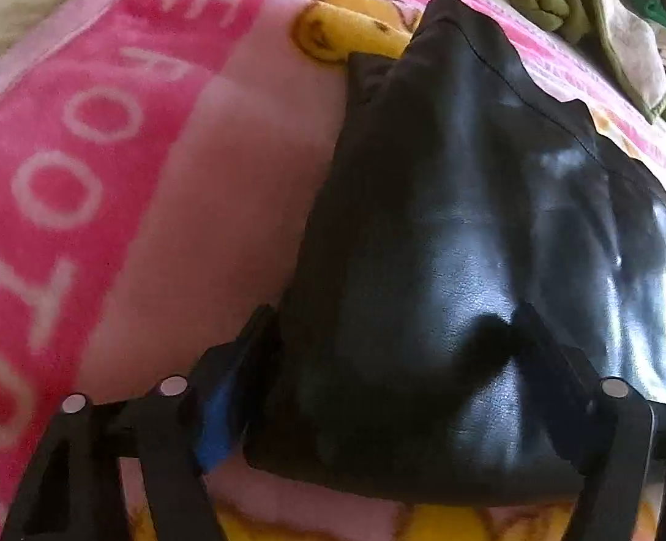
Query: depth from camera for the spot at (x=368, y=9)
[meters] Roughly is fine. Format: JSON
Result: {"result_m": 0.25}
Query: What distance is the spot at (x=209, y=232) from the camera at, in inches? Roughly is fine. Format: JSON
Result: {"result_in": 5}
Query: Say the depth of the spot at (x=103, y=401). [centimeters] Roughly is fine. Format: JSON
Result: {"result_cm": 9}
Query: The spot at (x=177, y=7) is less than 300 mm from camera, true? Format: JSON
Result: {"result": true}
